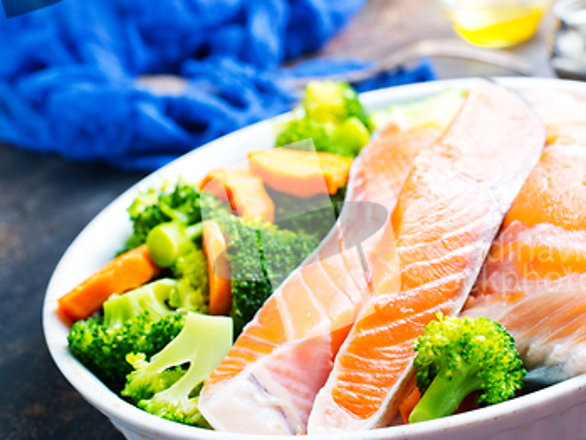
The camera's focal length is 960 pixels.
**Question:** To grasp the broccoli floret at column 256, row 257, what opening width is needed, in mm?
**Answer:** approx. 41 mm

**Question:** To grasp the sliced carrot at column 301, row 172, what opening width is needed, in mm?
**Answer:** approx. 21 mm

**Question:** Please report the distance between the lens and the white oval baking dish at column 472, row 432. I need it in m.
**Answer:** approx. 0.328 m

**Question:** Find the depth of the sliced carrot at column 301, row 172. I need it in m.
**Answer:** approx. 0.447 m

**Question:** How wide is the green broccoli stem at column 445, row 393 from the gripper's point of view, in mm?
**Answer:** approx. 14 mm

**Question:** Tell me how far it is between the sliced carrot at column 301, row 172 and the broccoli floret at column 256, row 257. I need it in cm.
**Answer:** approx. 5.4 cm

